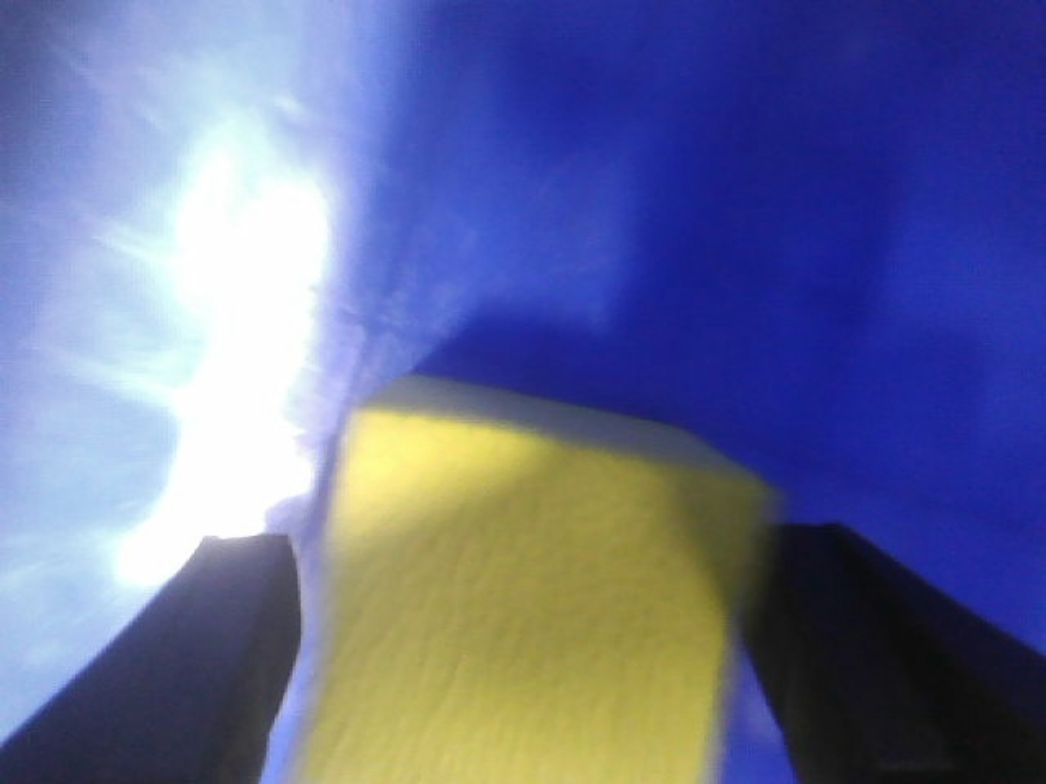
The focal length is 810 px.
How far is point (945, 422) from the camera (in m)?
0.145
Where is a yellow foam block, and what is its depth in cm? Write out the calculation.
Location: (543, 559)
Edge pixels: (331, 574), (728, 646)
Apparent size = √((728 − 331)² + (646 − 574)²) = 403 px
Actual size ≈ 4.9 cm
Distance = focal length × actual size / apparent size = 810 × 4.9 / 403 = 9.8 cm
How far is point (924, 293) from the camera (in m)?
0.144
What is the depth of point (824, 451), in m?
0.144
